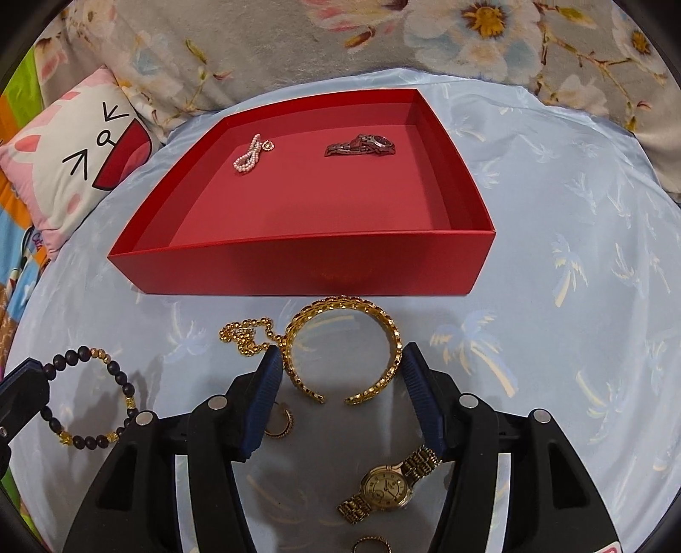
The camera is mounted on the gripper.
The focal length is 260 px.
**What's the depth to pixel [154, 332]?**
15.1 cm.

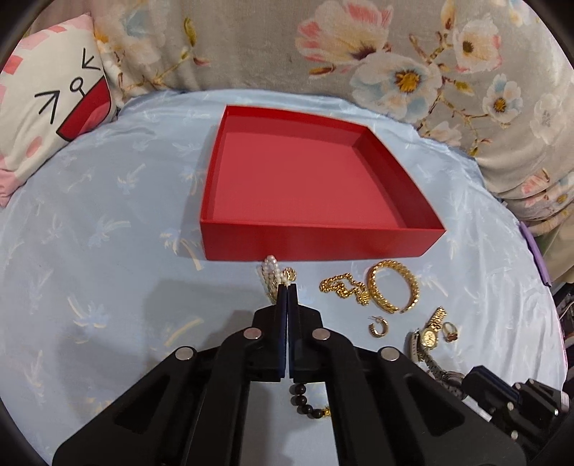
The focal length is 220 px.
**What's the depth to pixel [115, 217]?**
17.7 cm.

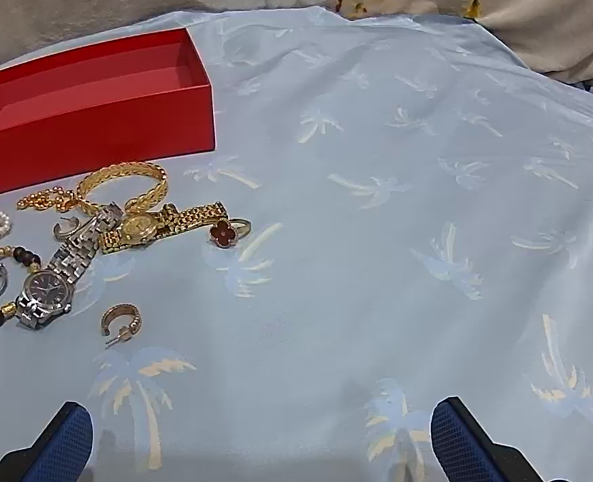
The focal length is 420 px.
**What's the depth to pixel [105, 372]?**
14.8 cm.

